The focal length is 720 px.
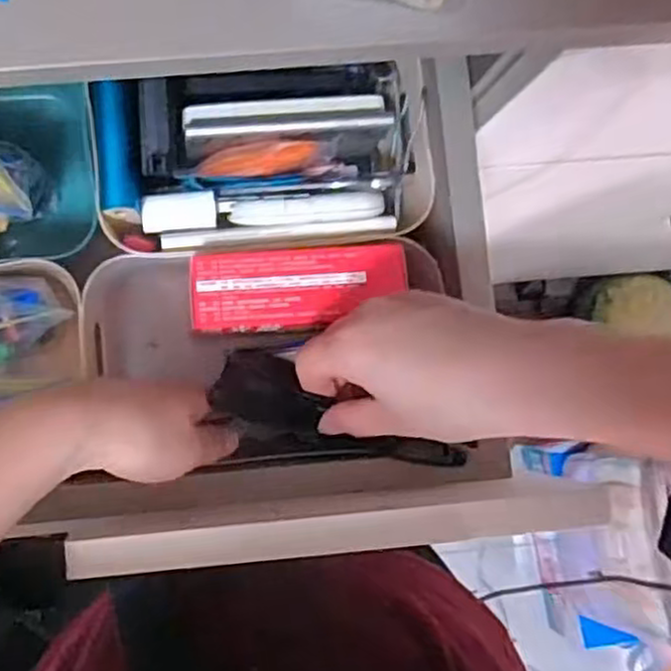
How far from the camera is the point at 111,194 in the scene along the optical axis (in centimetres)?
41.1

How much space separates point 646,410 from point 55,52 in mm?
304

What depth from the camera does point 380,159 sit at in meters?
0.515

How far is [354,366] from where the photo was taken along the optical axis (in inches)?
13.68

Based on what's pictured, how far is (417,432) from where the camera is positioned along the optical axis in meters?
0.349

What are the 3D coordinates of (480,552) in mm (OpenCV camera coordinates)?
(247, 387, 1357)

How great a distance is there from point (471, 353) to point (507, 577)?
3.784 ft

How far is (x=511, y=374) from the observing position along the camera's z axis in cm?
33.0

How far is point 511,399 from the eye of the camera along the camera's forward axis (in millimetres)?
330

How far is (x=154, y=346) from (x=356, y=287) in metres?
0.145

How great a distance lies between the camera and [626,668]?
1359 millimetres

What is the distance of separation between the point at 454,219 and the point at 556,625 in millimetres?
1156

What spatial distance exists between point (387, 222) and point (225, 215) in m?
0.100

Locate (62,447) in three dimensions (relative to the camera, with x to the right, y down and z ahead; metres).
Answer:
(-0.116, 0.047, 0.290)

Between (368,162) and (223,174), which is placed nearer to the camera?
(223,174)

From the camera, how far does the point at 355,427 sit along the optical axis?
381 mm

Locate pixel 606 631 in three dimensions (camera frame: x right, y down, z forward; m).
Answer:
(0.421, 0.475, 1.258)

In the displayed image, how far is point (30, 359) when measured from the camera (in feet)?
1.447

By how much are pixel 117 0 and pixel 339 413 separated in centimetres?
23.2
